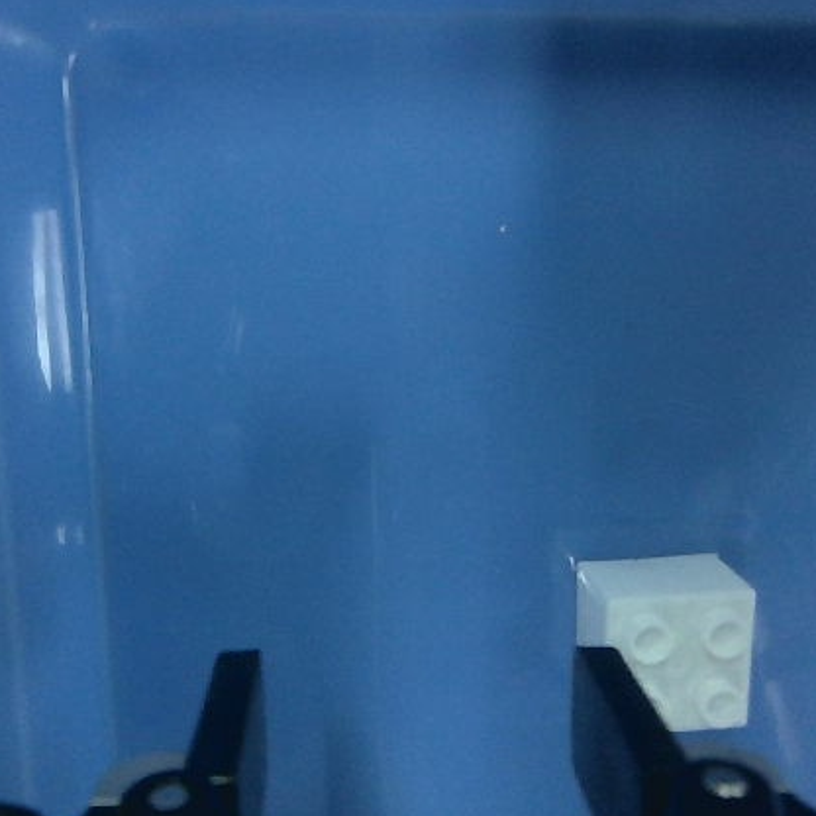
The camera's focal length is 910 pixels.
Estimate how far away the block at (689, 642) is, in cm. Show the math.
True span ≈ 3.5 cm
Edges: (579, 642), (752, 642)
Span in pixels = 752 - 579 = 173 px
Depth = focal length · true span / span in pixels = 910 · 3.5 / 173 = 18.4 cm
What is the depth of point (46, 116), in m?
0.168
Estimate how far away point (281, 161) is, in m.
0.183
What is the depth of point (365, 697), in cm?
21.0
